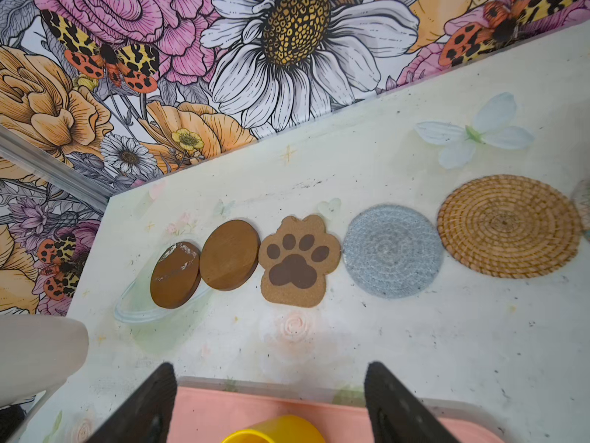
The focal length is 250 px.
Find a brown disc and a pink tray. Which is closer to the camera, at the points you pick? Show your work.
Brown disc: at (229, 260), depth: about 38.2 cm
Pink tray: at (211, 414), depth: about 30.6 cm
Depths: 30.6 < 38.2
Closer: pink tray
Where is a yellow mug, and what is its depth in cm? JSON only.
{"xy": [288, 428], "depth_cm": 21.2}
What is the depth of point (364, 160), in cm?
35.7
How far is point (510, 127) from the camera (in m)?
0.286
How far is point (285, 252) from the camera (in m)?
0.347
